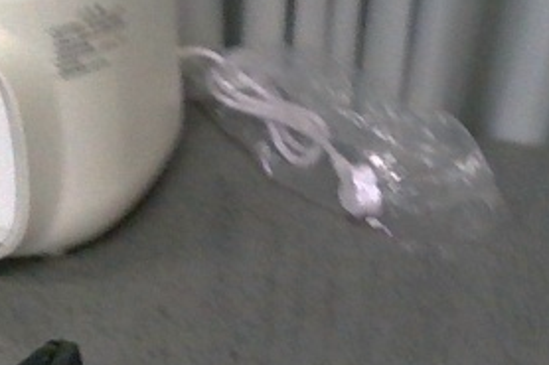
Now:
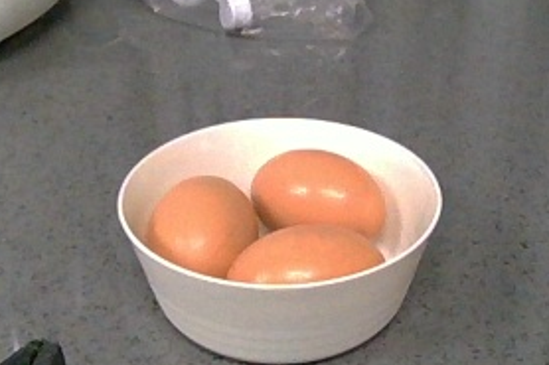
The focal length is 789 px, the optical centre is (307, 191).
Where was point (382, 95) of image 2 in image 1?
[531, 340]
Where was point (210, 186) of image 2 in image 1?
out of view
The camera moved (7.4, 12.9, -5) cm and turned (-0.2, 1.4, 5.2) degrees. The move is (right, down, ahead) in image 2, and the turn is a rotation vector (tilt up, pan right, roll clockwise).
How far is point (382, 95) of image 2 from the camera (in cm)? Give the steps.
In image 1: (531, 340)
Lens distortion: small
With the camera's turn undone = (531, 340) rotated by (0.2, -1.4, -5.2) degrees = (523, 316)
Shift in y = 316 - 95 = 221 px
Pixels from centre = 316 - 191 = 125 px
Depth = (focal length · move down - pixels from centre · move ahead) / shift = (789 · 12.9 - 125 · (-5)) / 221 = (10178.1 - (-625)) / 221 = 10803.1 / 221 = 48.9 cm
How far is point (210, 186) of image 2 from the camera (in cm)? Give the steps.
In image 1: out of view, so can't triangulate
Estimated depth ≈ 30.3 cm
